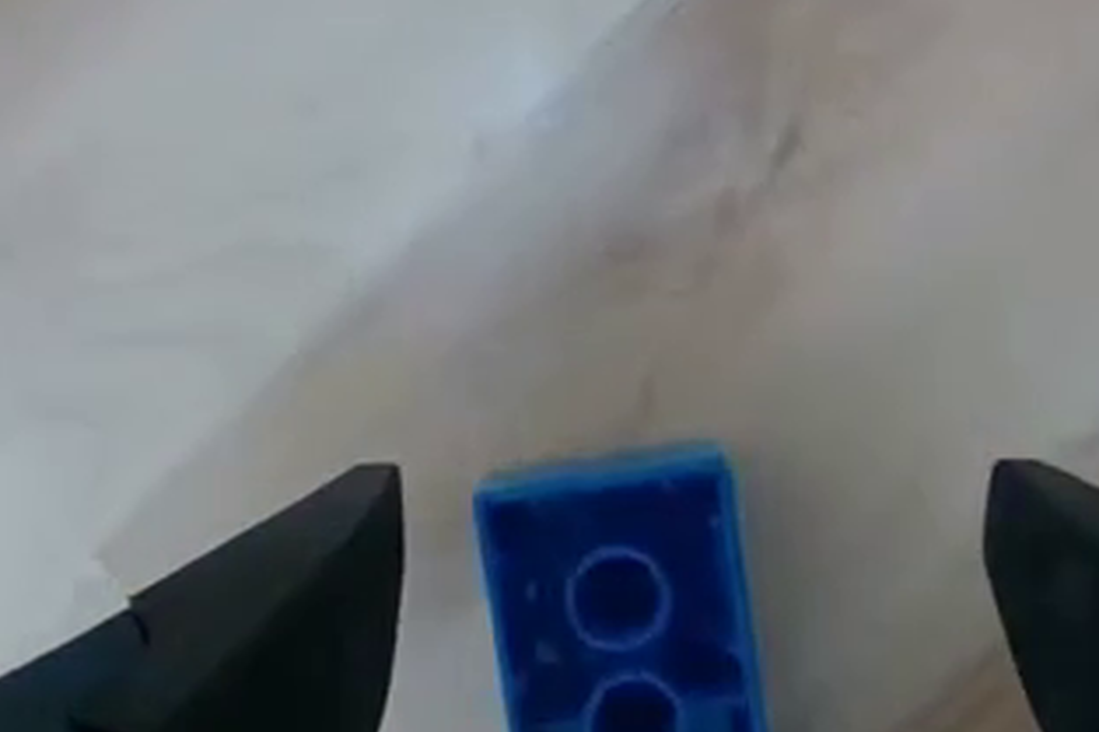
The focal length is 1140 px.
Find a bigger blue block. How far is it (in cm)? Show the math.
Position in the image: (614, 534)
Endpoints: (510, 723), (756, 691)
Size in pixels = √((756 − 510)² + (723 − 691)²) = 248 px
Physical size ≈ 3.2 cm
Distance = focal length × physical size / size in pixels = 1140 × 3.2 / 248 = 14.7 cm
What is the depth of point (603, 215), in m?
0.164
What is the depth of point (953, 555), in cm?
16.6
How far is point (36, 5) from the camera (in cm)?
16.3
